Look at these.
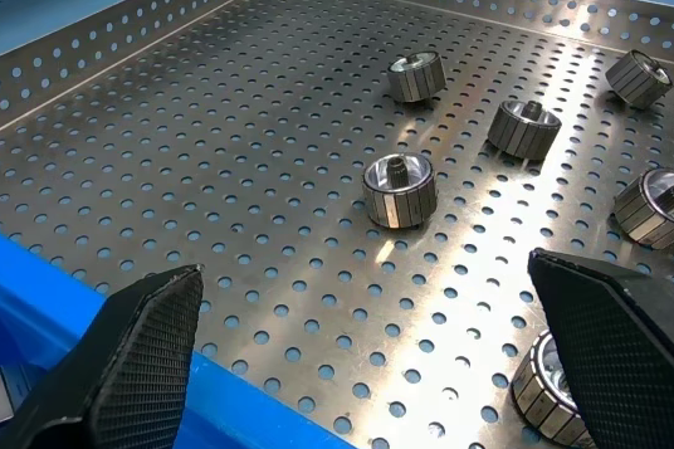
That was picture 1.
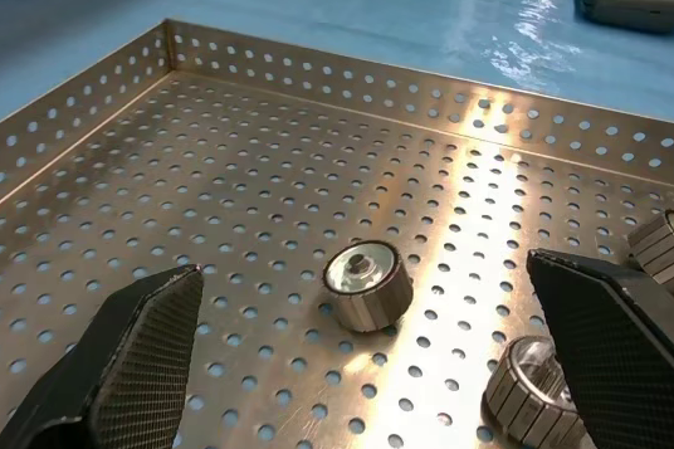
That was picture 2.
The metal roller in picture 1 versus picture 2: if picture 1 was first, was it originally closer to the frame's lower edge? No
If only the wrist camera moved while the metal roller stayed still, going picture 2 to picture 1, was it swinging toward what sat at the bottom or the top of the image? The bottom
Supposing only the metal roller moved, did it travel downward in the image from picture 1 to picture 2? Yes
